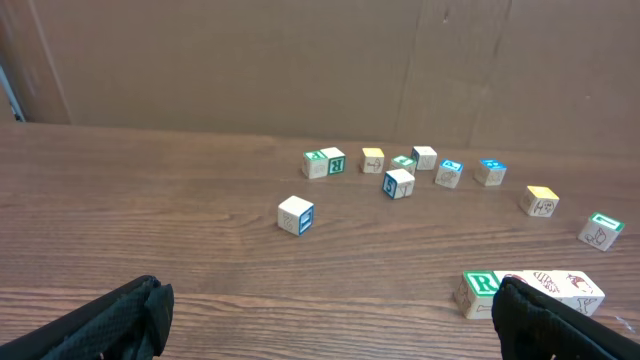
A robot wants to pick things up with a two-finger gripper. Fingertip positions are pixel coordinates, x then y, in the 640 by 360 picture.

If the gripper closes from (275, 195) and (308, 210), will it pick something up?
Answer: No

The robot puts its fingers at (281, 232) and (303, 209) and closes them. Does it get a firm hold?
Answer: Yes

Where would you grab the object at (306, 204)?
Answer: [[270, 211], [325, 227]]

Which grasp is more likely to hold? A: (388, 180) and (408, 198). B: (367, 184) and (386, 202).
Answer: A

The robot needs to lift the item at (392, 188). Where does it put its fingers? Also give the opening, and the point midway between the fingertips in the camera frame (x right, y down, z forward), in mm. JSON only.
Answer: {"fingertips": [[375, 183], [419, 192]], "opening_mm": 62, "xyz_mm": [108, 10, 464]}

